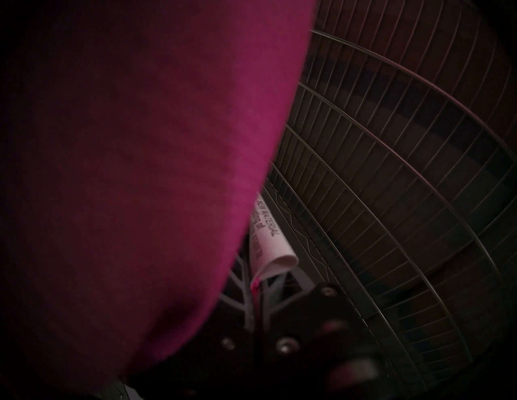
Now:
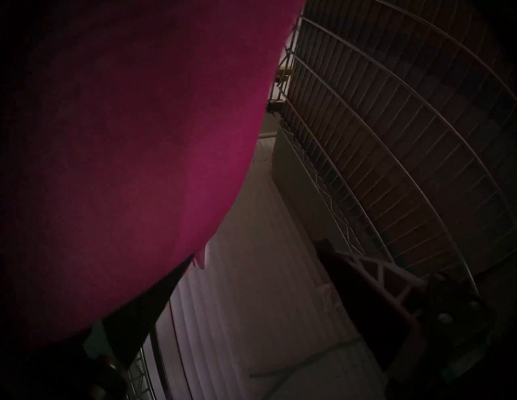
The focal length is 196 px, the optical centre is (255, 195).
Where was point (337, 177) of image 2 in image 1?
[292, 194]
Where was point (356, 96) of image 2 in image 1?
[298, 121]
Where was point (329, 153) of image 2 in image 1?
[284, 173]
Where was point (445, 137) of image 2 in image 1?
[374, 148]
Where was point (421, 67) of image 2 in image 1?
[348, 88]
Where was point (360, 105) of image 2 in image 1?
[303, 128]
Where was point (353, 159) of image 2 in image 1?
[303, 177]
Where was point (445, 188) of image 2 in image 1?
[381, 194]
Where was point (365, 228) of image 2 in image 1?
[321, 238]
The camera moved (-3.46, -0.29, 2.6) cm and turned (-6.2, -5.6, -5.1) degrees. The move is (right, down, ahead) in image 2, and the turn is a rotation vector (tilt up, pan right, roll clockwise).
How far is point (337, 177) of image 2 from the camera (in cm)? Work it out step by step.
In image 1: (292, 194)
Lens distortion: small
Without the rotation = (292, 194) rotated by (6.2, 5.6, 5.1) degrees = (313, 177)
Disparity in x = 313 − 337 = -24 px
Pixels from centre = 313 − 255 = 58 px
Depth = (focal length × move right − pixels from centre × move ahead) ÷ disparity = (196 × (-3.46) − 58 × 2.6) ÷ (-24) = (-678.16 − 150.8) ÷ (-24) = -828.96 ÷ (-24) = 34.5 cm
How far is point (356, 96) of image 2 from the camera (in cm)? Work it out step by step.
In image 1: (298, 121)
Lens distortion: too large to triangulate
Depth ≈ 27.0 cm
